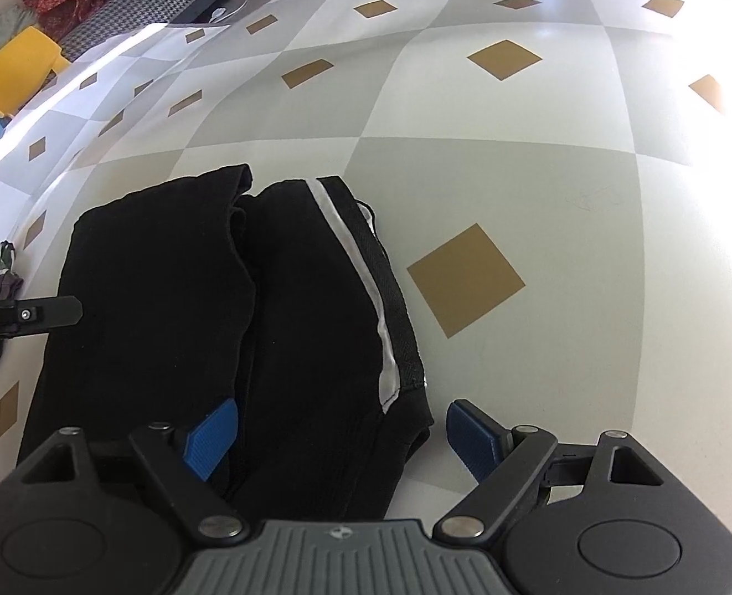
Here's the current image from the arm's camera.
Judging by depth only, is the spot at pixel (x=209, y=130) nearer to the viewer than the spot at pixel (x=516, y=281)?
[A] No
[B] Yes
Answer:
A
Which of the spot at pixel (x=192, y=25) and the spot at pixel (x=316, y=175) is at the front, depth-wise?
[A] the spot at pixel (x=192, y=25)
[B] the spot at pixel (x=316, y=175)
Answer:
B
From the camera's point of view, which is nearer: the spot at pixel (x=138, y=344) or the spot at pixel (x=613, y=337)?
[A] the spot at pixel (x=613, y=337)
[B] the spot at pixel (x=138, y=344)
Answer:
A
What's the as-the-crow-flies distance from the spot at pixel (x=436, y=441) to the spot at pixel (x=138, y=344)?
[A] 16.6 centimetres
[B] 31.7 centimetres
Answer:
A
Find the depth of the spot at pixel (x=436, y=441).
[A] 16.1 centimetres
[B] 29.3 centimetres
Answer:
A
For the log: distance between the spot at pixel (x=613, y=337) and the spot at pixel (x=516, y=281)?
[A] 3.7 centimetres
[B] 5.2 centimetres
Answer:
B
